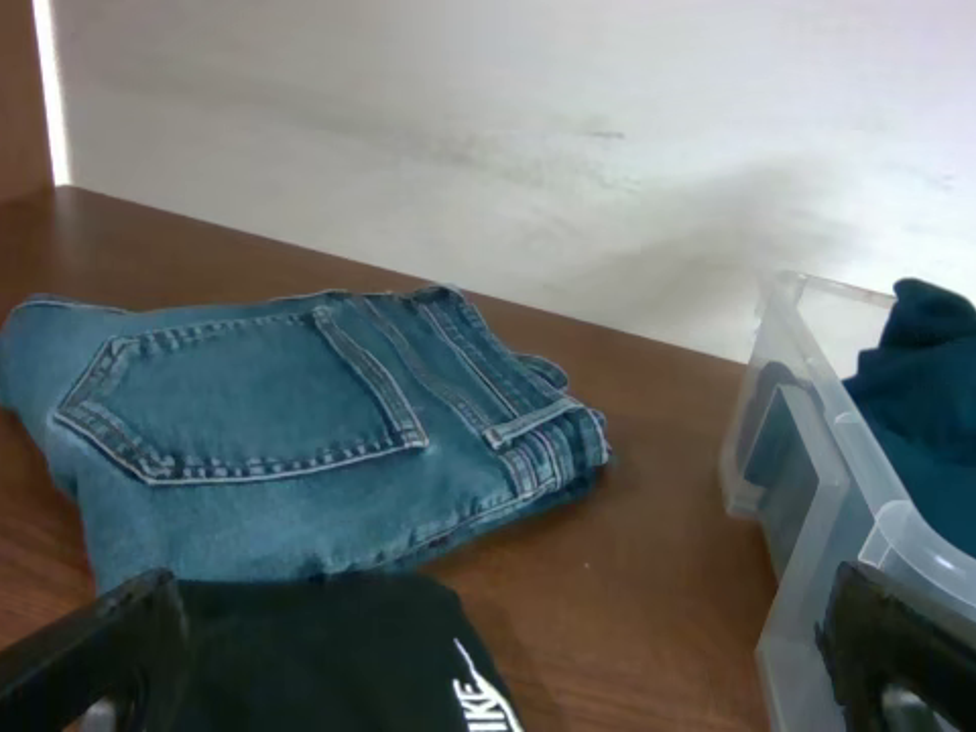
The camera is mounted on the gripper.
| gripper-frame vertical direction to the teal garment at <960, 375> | down |
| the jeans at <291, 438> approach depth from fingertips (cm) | 19.3 |
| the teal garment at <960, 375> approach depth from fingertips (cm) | 20.2 |
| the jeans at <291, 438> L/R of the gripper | left |
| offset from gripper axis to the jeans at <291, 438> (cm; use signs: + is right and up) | [-10.4, -9.4] |
